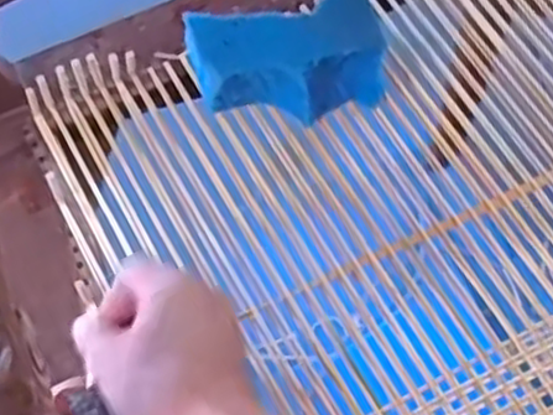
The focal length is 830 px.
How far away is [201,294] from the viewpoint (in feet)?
1.44

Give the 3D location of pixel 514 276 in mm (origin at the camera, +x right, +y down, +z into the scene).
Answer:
(155, 46, 542)

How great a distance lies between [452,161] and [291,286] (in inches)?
5.75

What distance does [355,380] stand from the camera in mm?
508

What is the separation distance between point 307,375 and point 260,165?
6.02 inches

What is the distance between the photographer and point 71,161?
1.909 ft

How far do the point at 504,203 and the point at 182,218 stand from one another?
0.22 m

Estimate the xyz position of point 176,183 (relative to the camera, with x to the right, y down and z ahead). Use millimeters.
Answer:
(-69, -16, 572)

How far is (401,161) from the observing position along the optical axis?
580 mm

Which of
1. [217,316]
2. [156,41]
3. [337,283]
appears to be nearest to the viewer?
[217,316]

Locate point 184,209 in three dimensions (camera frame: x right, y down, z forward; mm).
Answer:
(-62, 2, 563)

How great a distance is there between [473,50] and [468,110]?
55 mm

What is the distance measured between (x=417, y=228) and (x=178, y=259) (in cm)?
15.9

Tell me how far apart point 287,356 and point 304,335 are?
1.8 centimetres

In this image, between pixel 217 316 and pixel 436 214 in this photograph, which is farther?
pixel 436 214

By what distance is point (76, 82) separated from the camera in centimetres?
59.9

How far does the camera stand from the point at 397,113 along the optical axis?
0.60 m

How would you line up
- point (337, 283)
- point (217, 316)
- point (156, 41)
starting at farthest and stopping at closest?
point (156, 41) > point (337, 283) > point (217, 316)

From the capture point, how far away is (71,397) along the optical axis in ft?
1.56

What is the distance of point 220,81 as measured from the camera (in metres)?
0.55

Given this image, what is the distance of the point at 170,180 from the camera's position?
0.57 meters

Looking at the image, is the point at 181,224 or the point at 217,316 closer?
the point at 217,316
